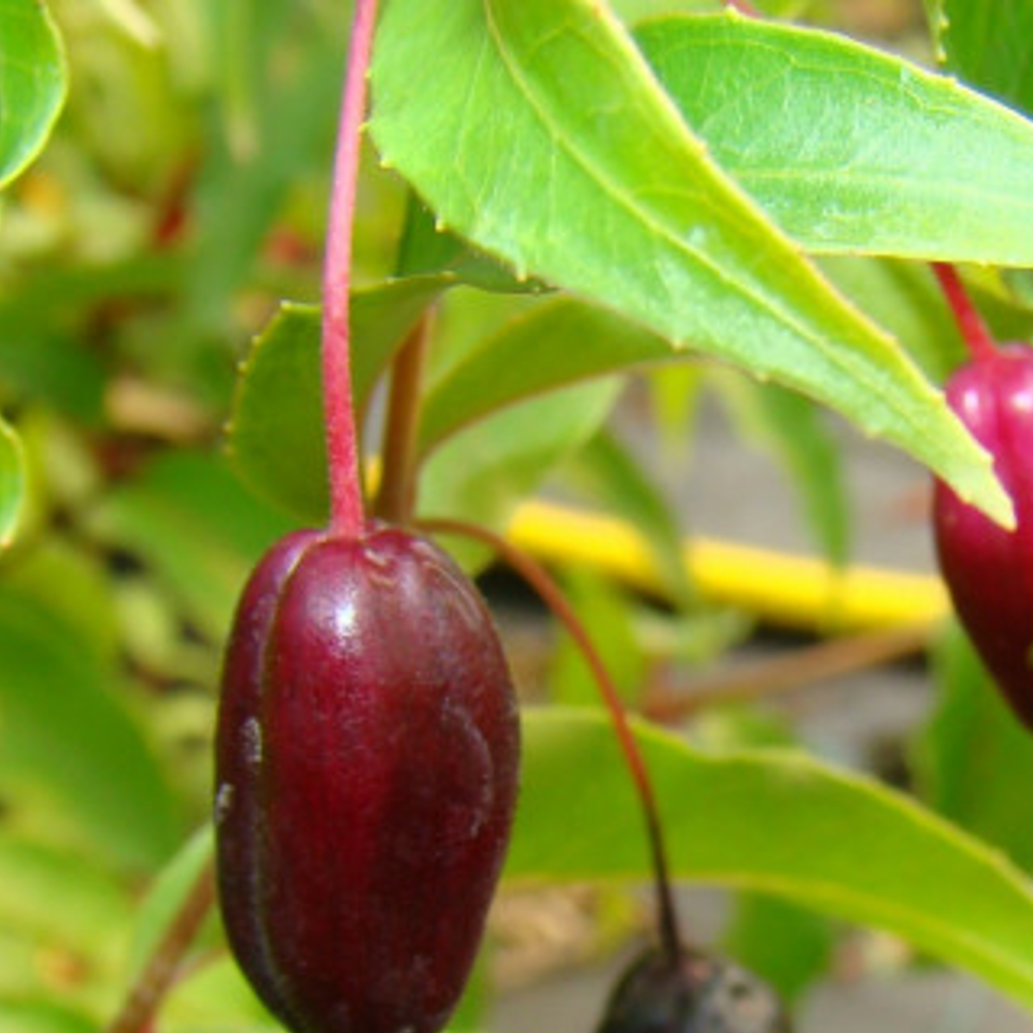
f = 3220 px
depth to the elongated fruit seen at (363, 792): 0.124 meters
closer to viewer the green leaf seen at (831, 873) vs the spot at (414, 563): The spot at (414, 563)
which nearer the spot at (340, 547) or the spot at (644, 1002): The spot at (340, 547)
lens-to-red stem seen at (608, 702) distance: 0.157 meters
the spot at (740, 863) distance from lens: 0.172 meters
